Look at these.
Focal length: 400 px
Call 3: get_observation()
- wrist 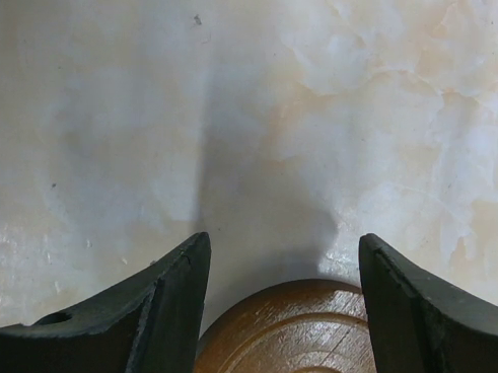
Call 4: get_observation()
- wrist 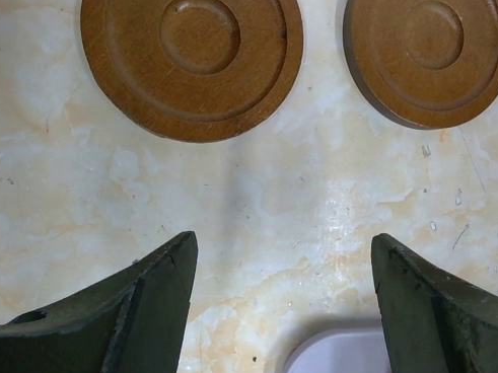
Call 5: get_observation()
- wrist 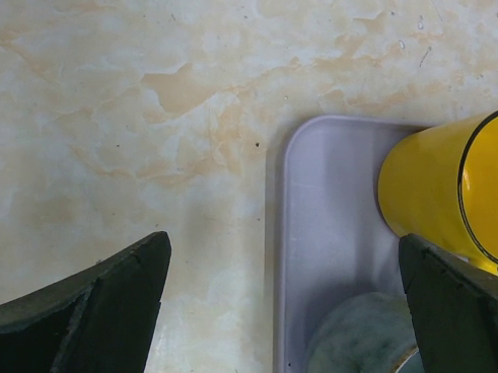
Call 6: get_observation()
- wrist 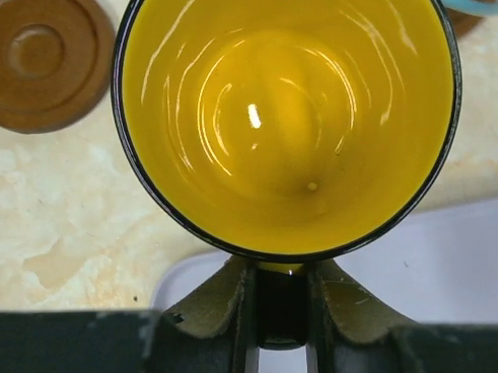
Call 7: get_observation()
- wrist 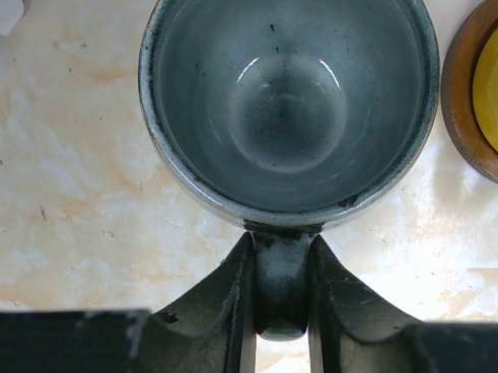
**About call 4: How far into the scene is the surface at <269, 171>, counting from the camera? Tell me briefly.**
22.1 centimeters or so.

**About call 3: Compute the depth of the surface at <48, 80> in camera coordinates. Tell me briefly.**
14.1 centimeters.

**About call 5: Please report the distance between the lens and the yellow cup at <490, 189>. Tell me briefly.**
Close to 26.2 centimeters.

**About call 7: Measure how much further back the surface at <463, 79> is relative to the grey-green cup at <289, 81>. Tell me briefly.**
Approximately 5.3 centimeters.

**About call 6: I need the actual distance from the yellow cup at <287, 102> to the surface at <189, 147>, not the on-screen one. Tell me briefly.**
Looks like 3.7 centimeters.

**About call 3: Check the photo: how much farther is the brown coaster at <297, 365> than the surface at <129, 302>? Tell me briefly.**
6.9 centimeters.

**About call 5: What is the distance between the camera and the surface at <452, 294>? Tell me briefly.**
About 9.6 centimeters.

